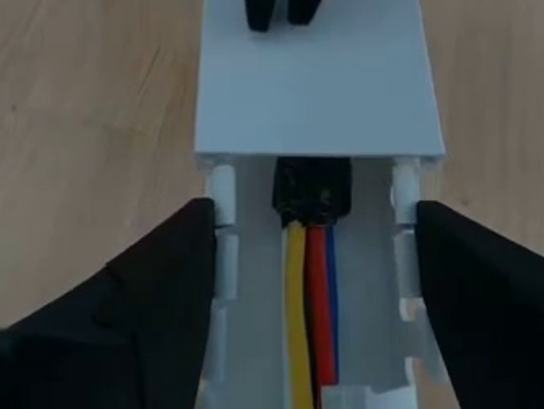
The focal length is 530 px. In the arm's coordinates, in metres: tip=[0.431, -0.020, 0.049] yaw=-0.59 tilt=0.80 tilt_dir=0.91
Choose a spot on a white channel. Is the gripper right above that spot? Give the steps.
White channel: at (316, 64)
Where the gripper would land: (300, 239)
Offset right in the image ≈ 0.000 m
Offset up in the image ≈ 0.032 m
Image right, in the arm's axes = (cos(yaw), sin(yaw)) = (cos(-0.59), sin(-0.59)) = (0.831, -0.556)
Image up, in the arm's axes = (-sin(yaw), cos(yaw)) = (0.556, 0.831)
Move = offset right × image right + offset up × image up = 0.000 × (0.831, -0.556) + 0.032 × (0.556, 0.831) = (0.018, 0.027) m
Target = tip + move = (0.431, -0.020) + (0.018, 0.027) = (0.449, 0.007) m
Length of the move = √(0.018² + 0.027²) = 0.032 m
Lined up (within 0.02 m)? 0.032 ≥ 0.02, so no
